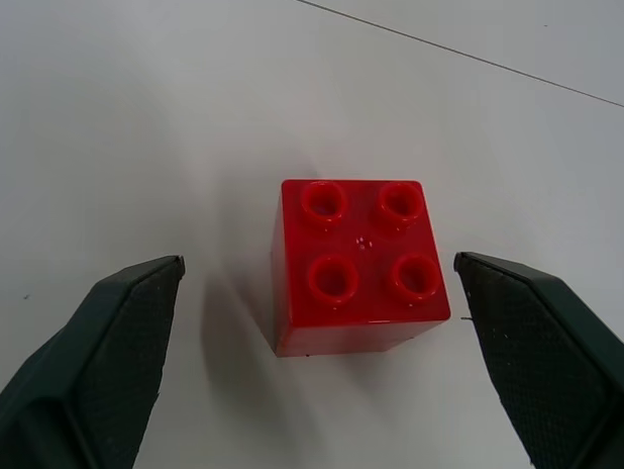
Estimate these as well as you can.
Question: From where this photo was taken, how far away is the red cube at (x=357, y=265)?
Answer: Approximately 0.089 metres

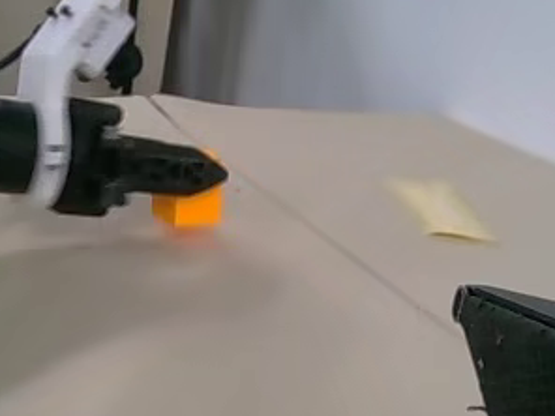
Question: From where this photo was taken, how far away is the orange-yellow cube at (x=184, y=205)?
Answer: Approximately 0.435 metres

